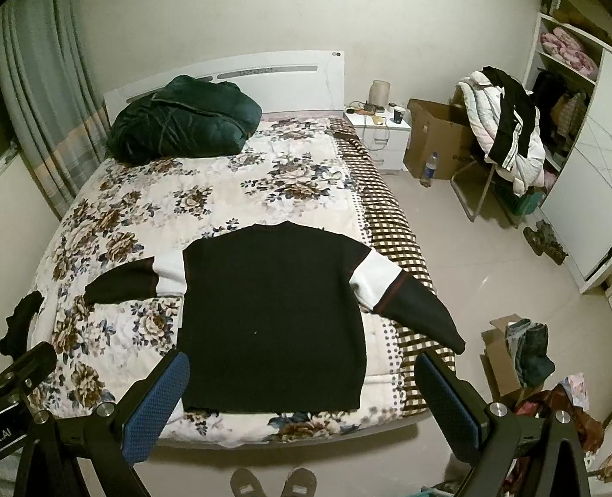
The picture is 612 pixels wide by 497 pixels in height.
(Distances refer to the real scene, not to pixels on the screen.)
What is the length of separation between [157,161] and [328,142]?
39.14 inches

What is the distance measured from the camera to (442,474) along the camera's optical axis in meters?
0.744

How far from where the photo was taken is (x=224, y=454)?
0.837 meters

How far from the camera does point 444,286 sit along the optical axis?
1.439 m

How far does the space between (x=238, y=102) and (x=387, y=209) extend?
44.53 inches

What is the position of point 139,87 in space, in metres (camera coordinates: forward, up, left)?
(1.473, 1.259, 1.232)

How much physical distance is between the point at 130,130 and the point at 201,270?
110.2 centimetres

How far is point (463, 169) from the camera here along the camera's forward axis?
1.930 meters

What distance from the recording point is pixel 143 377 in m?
0.624

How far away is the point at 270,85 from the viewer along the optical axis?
1.668m

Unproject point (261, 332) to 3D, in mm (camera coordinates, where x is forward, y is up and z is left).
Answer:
(716, -233, 125)

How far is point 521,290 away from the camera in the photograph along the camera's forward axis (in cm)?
139.7

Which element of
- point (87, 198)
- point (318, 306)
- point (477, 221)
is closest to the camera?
point (318, 306)

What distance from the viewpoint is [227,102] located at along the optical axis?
4.644ft

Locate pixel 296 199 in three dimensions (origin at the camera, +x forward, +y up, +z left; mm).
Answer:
(1104, 205, 39)

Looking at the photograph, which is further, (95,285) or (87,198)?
(87,198)

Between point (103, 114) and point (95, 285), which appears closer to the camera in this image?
point (95, 285)

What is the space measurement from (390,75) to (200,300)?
2.074m

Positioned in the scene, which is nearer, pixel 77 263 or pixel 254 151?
pixel 77 263

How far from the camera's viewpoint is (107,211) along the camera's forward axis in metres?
1.077

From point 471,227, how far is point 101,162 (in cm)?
291.3

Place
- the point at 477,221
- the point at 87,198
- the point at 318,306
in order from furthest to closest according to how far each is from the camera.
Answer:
the point at 477,221
the point at 87,198
the point at 318,306

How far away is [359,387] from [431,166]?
72.73 inches
